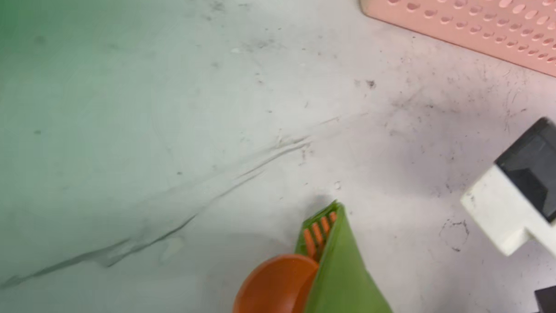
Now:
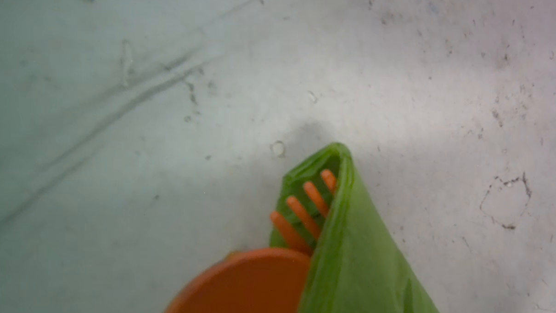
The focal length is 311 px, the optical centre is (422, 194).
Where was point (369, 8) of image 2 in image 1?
[385, 127]
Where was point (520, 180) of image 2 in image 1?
[462, 224]
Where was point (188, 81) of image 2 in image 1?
[302, 148]
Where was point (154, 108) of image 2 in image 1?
[287, 158]
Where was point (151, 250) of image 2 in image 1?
[275, 223]
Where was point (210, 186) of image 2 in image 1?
[305, 197]
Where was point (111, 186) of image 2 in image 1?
[263, 189]
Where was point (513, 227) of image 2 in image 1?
[459, 250]
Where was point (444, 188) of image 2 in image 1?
[419, 220]
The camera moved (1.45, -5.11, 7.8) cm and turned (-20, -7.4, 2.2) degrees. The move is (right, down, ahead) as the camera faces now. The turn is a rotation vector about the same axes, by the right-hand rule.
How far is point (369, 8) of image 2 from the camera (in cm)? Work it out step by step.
Same point in image 1: (385, 127)
Lens distortion: small, but non-square pixels can throw off triangulation
Estimated depth ~ 10.0 cm
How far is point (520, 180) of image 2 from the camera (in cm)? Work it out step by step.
Same point in image 1: (462, 224)
Lens distortion: small
Corrected for the turn = (462, 224) rotated by (20, 7.4, -2.2) degrees = (505, 110)
Disparity in y = 110 - 180 = -70 px
Pixels from centre = 110 - 194 = -84 px
Depth = (focal length * move down - pixels from centre * move ahead) / disparity = (311 * (-5.11) - (-84) * 7.8) / (-70) = (-1589.21 - (-655.2)) / (-70) = -934.01 / (-70) = 13.3 cm
